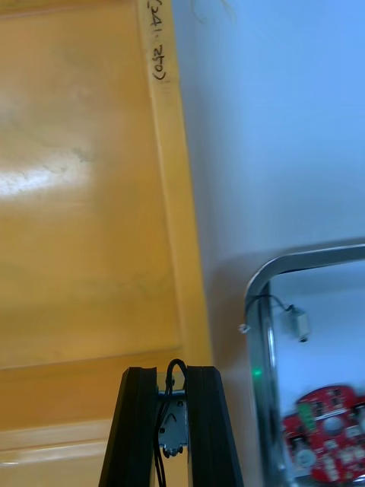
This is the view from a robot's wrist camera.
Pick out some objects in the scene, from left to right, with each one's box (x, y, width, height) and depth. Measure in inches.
yellow plastic tray: [0, 0, 211, 487]; 9.6 in
small white connector: [238, 323, 12, 12]; 8.5 in
silver metal frame: [245, 244, 120, 243]; 9.1 in
red circuit board: [283, 385, 82, 98]; 10.6 in

